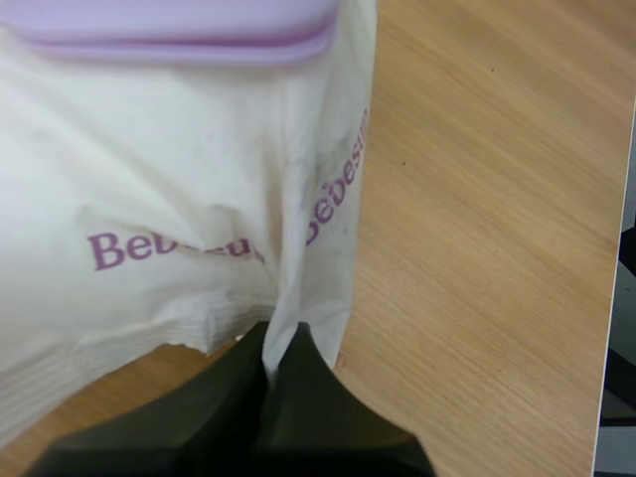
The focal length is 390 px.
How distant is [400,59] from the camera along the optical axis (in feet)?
0.835

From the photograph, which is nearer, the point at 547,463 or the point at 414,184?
the point at 547,463

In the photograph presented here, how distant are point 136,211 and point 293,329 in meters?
0.060

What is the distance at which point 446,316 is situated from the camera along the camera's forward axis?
0.572 feet

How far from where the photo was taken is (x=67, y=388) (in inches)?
4.59

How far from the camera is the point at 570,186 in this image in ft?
0.824

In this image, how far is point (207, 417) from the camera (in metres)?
0.065

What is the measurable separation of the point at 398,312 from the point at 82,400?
4.67 inches

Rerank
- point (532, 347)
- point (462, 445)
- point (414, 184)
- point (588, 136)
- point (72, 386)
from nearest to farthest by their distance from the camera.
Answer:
point (72, 386) < point (462, 445) < point (532, 347) < point (414, 184) < point (588, 136)

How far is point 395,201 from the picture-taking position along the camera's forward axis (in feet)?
0.643

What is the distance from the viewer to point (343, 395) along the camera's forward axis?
0.237 ft

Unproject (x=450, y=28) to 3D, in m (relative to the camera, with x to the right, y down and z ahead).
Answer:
(0.097, -0.161, 0.295)

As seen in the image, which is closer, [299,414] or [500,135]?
[299,414]

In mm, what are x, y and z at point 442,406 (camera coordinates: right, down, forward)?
(47, 68, 154)

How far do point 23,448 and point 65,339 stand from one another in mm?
30

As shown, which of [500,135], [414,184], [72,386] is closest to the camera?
[72,386]

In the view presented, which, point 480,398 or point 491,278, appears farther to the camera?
point 491,278

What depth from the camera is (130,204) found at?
0.118m

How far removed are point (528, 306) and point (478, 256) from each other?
3.4 centimetres

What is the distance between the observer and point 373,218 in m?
0.186

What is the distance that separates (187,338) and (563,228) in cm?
21.8

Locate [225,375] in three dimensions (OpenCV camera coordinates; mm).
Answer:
(-22, 30, 84)

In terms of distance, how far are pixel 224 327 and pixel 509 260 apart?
15.1 centimetres
